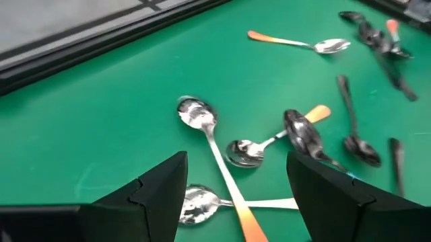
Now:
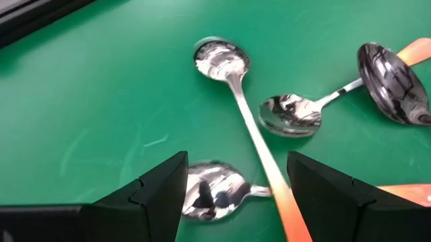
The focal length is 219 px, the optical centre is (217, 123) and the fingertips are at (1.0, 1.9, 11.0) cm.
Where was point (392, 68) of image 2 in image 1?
[302, 126]
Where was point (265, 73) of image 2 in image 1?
[227, 124]
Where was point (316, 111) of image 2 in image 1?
[260, 150]
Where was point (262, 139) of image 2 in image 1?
[227, 169]
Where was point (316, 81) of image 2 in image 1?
[258, 130]
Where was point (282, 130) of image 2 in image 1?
[239, 163]
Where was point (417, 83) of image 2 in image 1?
[316, 135]
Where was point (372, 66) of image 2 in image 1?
[291, 124]
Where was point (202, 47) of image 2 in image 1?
[182, 102]
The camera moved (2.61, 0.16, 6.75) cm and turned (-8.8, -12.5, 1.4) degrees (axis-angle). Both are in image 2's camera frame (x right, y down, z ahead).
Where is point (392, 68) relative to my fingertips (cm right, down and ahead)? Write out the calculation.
Match in image 1: (302, 126)
Lens distortion: small, but the shift is too small to rely on once the turn is undone
Depth by eye ≈ 13.6 cm
Right of the camera ≈ 11.0 cm
Down from the camera ≈ -3.5 cm
Offset = (right, down, depth) − fingertips = (11.0, -3.5, 13.6) − (1.0, 1.9, 11.0) = (10.0, -5.4, 2.6) cm
Between the fingers? no
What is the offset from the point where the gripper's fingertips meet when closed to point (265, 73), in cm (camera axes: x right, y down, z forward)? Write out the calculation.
Match in image 1: (227, 124)
Lens distortion: small
With the camera's turn undone = (227, 124) rotated by (8.8, 12.5, -1.4) degrees = (276, 89)
Shift in y = 89 − 73 = 16 px
Pixels from centre = 89 − 123 = -34 px
Depth = (focal length × move down − pixels from centre × move ahead) / shift = (219 × 0.16 − (-34) × 6.75) / 16 = (35.04 − (-229.5)) / 16 = 264.54 / 16 = 16.5 cm
Right of the camera = (x − centre x) × depth / focal length = (265 − 217) × 16.5 / 219 = 3.6 cm
Down from the camera = (y − centre y) × depth / focal length = (73 − 123) × 16.5 / 219 = -3.8 cm
Offset = (right, down, depth) − fingertips = (3.6, -3.8, 16.5) − (1.0, 1.9, 11.0) = (2.6, -5.7, 5.5) cm
Between the fingers? no
